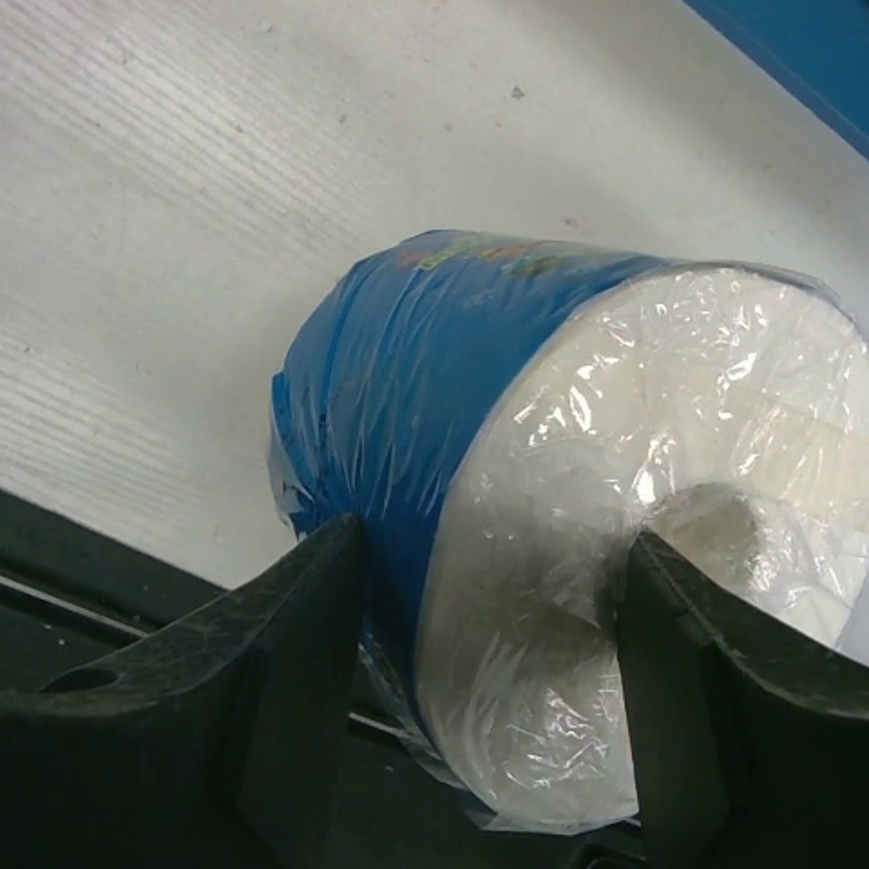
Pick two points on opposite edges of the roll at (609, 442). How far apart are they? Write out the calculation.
Actual size: about 9.7 cm
Endpoints: (372, 643), (804, 278)
Size in the image = sqrt((804 - 372)^2 + (643 - 278)^2) = 566 px
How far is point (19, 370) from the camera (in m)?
0.264
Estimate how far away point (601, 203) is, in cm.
32.5
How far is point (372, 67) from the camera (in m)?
0.284
